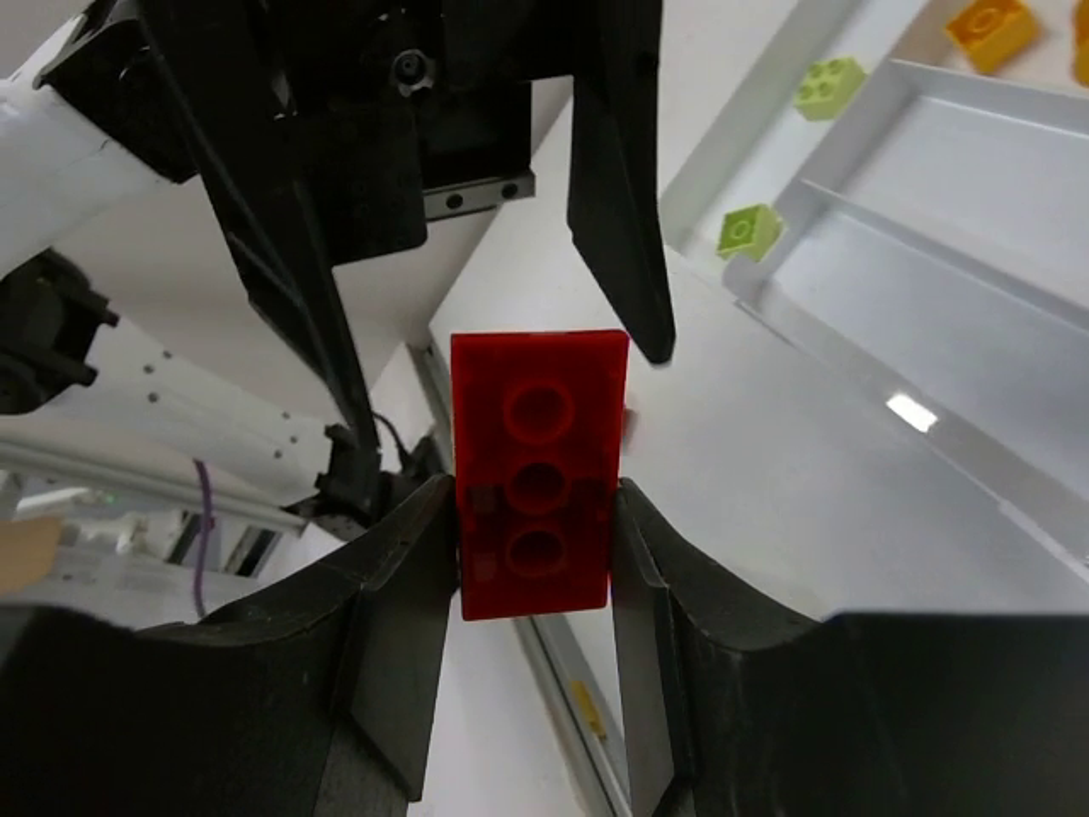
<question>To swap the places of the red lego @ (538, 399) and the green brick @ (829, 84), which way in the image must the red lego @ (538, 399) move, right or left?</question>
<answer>Right.</answer>
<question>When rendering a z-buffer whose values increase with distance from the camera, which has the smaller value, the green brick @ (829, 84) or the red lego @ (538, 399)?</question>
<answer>The red lego.</answer>
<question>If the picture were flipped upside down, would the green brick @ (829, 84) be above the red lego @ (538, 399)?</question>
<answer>No.</answer>
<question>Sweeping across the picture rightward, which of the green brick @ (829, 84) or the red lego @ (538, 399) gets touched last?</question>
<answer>The green brick.</answer>
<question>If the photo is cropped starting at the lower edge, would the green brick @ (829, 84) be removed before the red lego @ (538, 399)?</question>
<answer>No.</answer>
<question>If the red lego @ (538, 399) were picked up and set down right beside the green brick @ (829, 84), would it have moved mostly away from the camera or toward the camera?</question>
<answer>Away from the camera.</answer>
